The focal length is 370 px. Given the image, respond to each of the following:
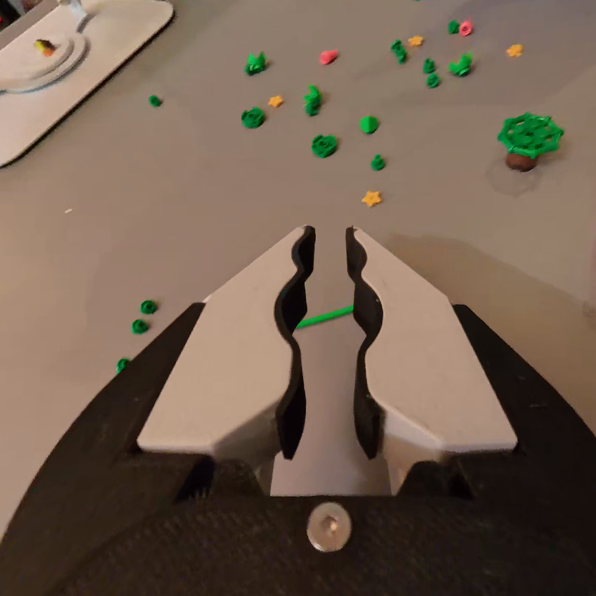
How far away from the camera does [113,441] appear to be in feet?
0.23

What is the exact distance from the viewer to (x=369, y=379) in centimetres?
7.6

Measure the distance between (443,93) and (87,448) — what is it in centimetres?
25.5

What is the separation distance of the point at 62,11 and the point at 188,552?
1.777ft

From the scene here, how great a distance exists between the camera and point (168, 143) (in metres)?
0.27

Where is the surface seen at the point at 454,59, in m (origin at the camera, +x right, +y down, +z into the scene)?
(0.107, -0.163, 0.233)

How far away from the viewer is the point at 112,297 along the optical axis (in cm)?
22.8

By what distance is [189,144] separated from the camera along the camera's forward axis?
268 mm

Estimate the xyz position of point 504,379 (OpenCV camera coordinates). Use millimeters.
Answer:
(42, 16, 73)

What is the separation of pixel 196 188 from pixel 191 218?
0.02m

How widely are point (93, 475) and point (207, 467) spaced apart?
17mm

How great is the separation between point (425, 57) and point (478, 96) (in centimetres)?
5.4

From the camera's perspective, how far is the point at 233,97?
27.7cm

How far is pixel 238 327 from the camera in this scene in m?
0.09

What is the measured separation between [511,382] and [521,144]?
15.2 centimetres

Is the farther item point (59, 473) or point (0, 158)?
point (0, 158)

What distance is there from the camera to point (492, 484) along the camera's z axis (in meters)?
0.06

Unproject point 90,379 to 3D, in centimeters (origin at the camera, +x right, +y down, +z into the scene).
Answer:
(-10.5, 4.0, 20.8)

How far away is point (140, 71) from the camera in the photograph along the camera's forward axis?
324 mm
